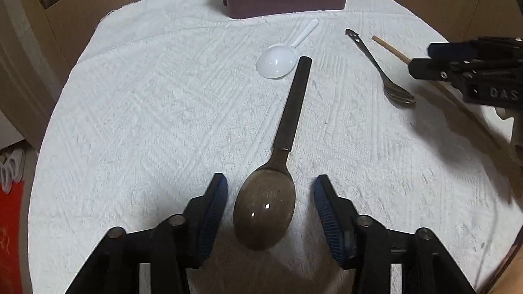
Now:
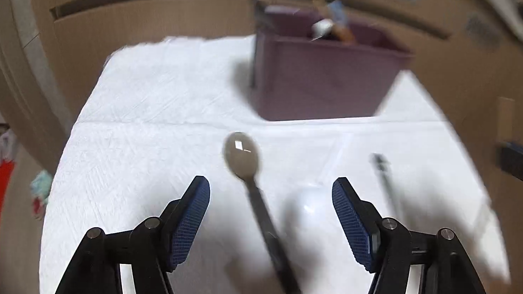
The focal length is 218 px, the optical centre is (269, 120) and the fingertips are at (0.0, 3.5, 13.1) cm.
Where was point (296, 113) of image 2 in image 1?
[264, 9]
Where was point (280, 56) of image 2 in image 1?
out of view
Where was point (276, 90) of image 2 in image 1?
out of view
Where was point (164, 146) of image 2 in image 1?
[151, 50]
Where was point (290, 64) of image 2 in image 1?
out of view
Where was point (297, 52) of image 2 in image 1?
out of view
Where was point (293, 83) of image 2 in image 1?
out of view
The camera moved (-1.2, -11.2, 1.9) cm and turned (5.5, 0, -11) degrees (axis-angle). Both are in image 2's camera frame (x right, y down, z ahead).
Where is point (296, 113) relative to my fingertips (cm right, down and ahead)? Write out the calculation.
Same point in image 1: (264, 9)
Lens distortion: too large to triangulate
Depth by eye ≈ 24.9 cm
Right of the camera = (x − centre x) × depth ÷ focal length = (296 − 269) × 24.9 ÷ 218 = 3.1 cm
Down from the camera = (y − centre y) × depth ÷ focal length = (113 − 120) × 24.9 ÷ 218 = -0.8 cm
From the fingertips = (right, down, depth) − fingertips = (3.1, -0.8, 24.9) − (0.0, 3.5, 13.1) = (3.1, -4.3, 11.8) cm
Between the fingers? no
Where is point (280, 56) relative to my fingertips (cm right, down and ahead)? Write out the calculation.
Same point in image 1: out of view, so can't triangulate
Depth by eye ≈ 18.9 cm
Right of the camera ≈ 0.9 cm
Down from the camera ≈ -5.8 cm
From the fingertips = (right, down, depth) − fingertips = (0.9, -5.8, 18.9) − (0.0, 3.5, 13.1) = (0.9, -9.3, 5.8) cm
Between the fingers? no
